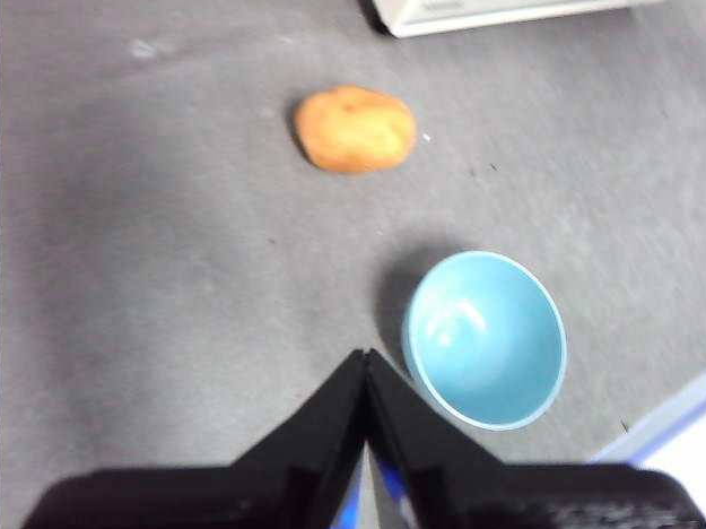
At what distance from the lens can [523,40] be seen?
20.25 inches

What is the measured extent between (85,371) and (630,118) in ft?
1.800

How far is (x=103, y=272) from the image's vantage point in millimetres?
334

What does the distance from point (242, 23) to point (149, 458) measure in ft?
1.082

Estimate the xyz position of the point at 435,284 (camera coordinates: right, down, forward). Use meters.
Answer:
(0.061, 0.015, 0.375)

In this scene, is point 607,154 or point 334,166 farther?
point 607,154

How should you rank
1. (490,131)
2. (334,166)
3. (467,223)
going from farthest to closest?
(490,131), (467,223), (334,166)

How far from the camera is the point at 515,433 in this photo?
1.298 feet

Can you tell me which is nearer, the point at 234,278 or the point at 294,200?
the point at 234,278

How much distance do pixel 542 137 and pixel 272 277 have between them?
297 mm

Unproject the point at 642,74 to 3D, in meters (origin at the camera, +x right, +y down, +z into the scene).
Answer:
(0.318, -0.210, 0.560)

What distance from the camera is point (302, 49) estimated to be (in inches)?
16.88

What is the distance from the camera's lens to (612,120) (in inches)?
20.64

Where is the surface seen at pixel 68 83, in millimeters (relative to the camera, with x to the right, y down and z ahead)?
(-196, -125, 360)

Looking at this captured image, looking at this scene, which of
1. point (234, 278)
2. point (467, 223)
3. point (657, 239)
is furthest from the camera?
point (657, 239)

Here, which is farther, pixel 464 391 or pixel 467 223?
pixel 467 223

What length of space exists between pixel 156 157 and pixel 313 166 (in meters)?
0.114

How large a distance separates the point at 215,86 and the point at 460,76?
223mm

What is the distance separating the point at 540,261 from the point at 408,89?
0.191 m

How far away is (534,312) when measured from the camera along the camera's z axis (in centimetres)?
37.6

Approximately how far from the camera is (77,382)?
1.027 ft

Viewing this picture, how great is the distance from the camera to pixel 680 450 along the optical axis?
17.46 inches

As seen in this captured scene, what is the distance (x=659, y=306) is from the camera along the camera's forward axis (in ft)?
1.563
